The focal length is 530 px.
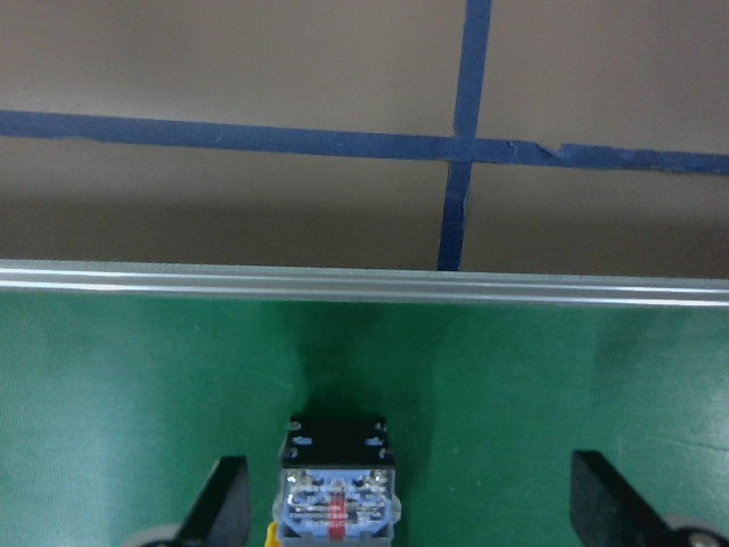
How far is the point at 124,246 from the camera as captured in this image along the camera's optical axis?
0.745 feet

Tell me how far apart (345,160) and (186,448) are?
12.6cm

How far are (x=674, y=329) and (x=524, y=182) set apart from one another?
0.085 m

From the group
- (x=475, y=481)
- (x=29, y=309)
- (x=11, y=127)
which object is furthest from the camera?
(x=11, y=127)

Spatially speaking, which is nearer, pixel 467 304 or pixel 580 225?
pixel 467 304

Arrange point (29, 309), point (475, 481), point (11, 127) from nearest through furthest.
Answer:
point (29, 309)
point (475, 481)
point (11, 127)

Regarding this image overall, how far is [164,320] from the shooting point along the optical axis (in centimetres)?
16.7

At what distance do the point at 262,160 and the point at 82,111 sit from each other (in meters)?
0.073

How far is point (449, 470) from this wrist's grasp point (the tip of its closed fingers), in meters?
0.034

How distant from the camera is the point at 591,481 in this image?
0.428 ft

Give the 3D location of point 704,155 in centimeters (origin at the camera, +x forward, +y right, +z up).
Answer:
(22.9, 14.6, 5.1)

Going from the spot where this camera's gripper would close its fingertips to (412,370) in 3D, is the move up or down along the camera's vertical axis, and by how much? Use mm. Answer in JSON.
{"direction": "up", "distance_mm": 25}

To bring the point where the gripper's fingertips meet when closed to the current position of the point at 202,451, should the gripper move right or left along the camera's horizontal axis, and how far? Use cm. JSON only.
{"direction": "left", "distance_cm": 6.7}

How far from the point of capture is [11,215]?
221 millimetres

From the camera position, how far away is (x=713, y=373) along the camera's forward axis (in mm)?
182

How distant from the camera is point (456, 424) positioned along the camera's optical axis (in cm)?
18.2

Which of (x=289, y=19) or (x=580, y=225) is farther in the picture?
(x=580, y=225)

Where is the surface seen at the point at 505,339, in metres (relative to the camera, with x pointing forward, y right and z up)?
(0.175, 0.046, -0.022)

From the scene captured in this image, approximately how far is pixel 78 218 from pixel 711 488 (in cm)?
27.1

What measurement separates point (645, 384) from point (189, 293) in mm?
155

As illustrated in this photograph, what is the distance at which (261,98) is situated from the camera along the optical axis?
213 mm

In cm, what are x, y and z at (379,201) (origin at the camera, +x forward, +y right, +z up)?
(22.7, 0.6, 3.1)

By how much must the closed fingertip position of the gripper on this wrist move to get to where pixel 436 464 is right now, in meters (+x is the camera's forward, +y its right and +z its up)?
(0.026, 0.013, -0.009)

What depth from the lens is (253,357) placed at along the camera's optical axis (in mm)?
172

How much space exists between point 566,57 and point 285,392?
17.1 centimetres

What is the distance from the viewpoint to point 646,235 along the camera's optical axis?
0.779 ft

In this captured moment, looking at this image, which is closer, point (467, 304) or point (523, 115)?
point (467, 304)
